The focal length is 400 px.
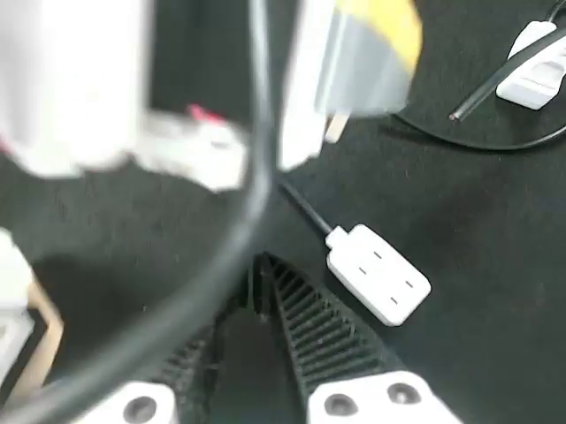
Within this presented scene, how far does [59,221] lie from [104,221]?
0.080 feet

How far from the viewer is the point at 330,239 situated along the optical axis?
0.217 metres

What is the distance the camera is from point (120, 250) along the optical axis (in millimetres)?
223

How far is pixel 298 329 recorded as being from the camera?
99mm

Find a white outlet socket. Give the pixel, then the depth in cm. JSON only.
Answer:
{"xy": [379, 275], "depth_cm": 21.0}

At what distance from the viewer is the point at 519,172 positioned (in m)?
0.247

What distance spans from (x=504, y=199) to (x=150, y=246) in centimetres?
21.0

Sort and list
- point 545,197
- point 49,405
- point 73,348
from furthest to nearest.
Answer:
point 545,197, point 73,348, point 49,405

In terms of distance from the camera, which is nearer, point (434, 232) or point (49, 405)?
point (49, 405)

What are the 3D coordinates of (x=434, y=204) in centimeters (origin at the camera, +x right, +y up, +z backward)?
(9.3, 0.1, -23.9)

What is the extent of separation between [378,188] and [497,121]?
8.9cm

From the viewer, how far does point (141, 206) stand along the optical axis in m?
0.229

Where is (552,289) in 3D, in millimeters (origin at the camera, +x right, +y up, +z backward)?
(159, -48, -233)

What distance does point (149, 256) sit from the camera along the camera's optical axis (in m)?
0.223

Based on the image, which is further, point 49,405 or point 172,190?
point 172,190

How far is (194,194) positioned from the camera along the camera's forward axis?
0.232 m

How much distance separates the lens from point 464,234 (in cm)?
23.7

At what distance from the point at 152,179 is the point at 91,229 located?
0.043 m
